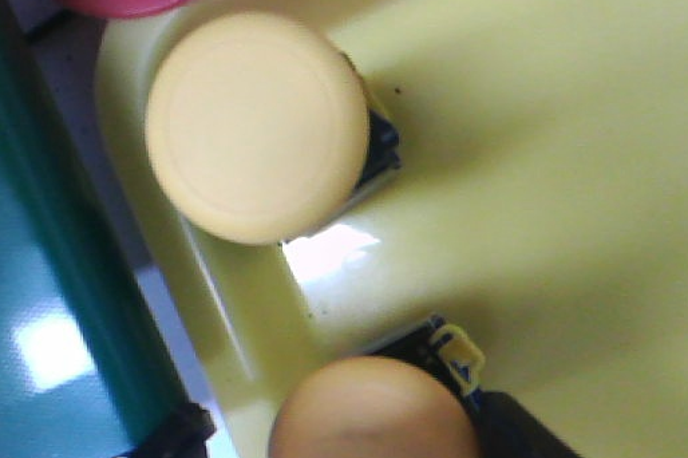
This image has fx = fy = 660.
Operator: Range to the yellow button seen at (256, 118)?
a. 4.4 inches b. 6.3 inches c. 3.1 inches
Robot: a
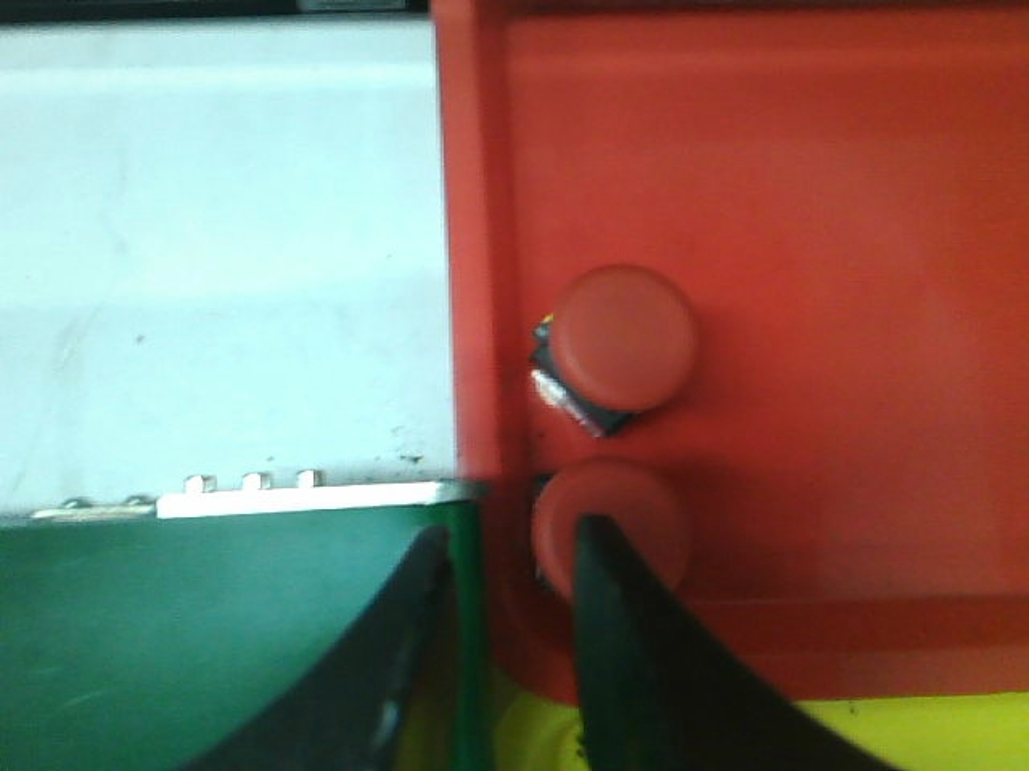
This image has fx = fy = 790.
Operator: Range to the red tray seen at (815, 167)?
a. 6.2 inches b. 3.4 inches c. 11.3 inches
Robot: c
